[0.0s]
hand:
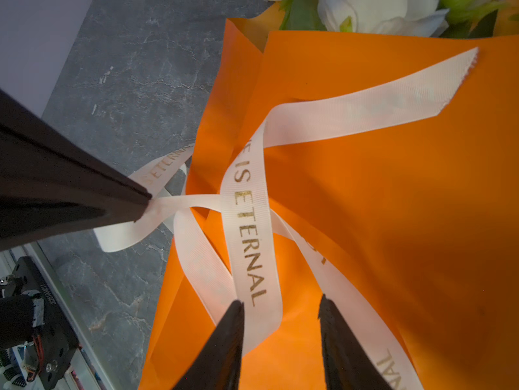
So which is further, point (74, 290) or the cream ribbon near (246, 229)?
Looks like point (74, 290).

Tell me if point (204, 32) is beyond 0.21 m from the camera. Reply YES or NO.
YES

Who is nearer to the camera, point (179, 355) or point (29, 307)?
That's point (179, 355).

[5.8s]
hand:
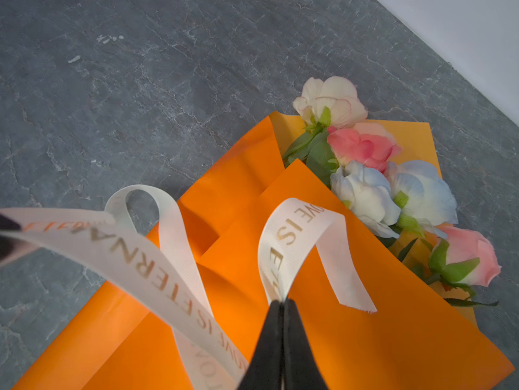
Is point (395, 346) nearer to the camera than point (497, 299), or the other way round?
I'd say point (395, 346).

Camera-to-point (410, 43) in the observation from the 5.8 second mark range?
Looks like 0.332 m.

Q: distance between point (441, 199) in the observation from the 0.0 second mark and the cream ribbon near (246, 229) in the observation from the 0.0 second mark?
The distance is about 0.107 m.

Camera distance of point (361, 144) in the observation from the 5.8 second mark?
About 0.220 m from the camera.

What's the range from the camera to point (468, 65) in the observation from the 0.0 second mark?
Roughly 0.102 m.

